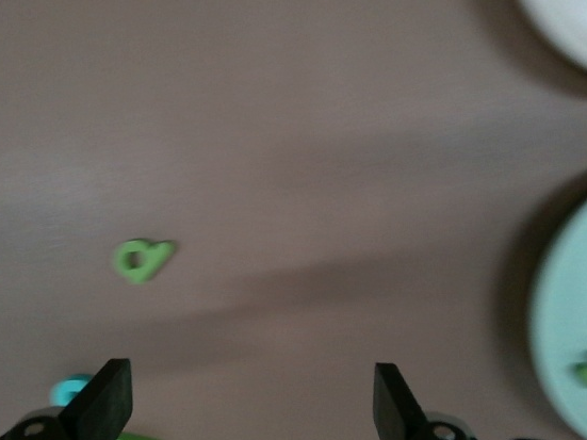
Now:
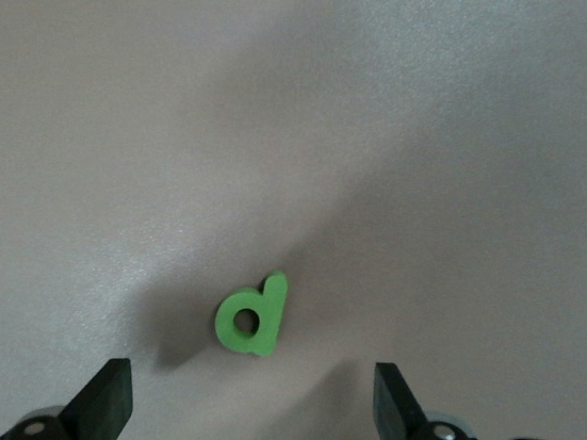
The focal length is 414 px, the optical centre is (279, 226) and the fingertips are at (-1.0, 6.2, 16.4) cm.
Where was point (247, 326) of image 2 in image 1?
[132, 262]
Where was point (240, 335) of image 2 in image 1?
[126, 266]
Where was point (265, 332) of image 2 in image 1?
[140, 271]
